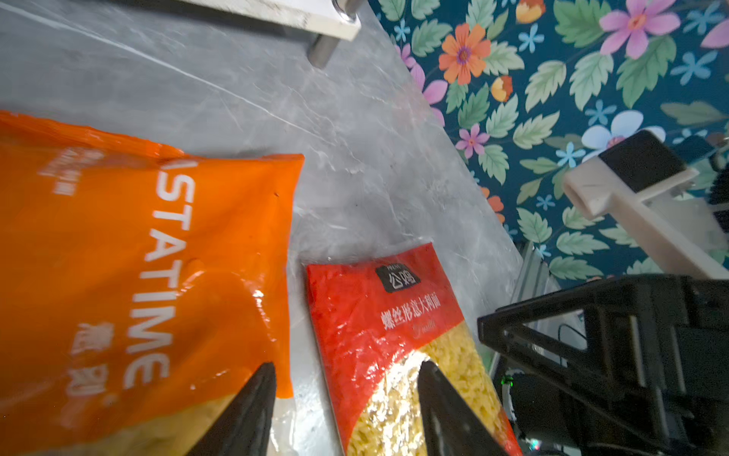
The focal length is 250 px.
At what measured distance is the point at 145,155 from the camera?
0.15 metres

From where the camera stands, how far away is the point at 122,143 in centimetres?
15.0

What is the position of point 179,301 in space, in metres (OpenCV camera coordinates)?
(-0.084, 0.032, 0.123)

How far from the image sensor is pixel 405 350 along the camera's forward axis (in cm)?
21.0

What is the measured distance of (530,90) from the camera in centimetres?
45.3

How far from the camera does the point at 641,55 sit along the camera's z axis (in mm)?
361

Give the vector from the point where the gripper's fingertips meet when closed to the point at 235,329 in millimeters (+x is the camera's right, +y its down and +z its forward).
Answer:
(-61, -2, 37)

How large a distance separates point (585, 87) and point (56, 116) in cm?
63.5

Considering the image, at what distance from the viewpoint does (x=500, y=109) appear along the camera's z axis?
19.43 inches

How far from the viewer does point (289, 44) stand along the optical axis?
0.31 meters

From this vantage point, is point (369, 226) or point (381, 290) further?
point (369, 226)

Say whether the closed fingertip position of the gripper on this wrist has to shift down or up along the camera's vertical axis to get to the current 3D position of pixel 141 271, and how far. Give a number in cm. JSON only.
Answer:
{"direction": "up", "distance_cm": 3.2}

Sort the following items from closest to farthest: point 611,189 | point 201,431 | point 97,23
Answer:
1. point 201,431
2. point 611,189
3. point 97,23

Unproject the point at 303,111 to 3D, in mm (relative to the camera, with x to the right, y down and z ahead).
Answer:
(-56, -127, 291)

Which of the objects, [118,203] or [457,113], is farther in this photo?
[457,113]

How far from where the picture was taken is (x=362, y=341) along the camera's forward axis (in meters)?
0.20

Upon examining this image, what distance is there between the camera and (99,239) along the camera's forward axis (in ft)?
0.38

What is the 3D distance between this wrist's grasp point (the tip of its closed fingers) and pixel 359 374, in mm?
105

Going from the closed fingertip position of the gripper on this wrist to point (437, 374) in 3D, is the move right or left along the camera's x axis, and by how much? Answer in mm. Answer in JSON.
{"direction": "right", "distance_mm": 28}

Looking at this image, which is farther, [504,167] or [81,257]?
[504,167]

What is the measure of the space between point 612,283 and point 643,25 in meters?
0.47

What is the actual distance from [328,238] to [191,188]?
133 millimetres

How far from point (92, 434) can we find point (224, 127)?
208 millimetres

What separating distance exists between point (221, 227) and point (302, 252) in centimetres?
9.5

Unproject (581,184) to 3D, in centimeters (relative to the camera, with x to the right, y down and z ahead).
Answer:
(14.2, -2.6, 15.8)

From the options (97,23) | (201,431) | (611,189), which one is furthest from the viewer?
(97,23)

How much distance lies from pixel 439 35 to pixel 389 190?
0.38 m
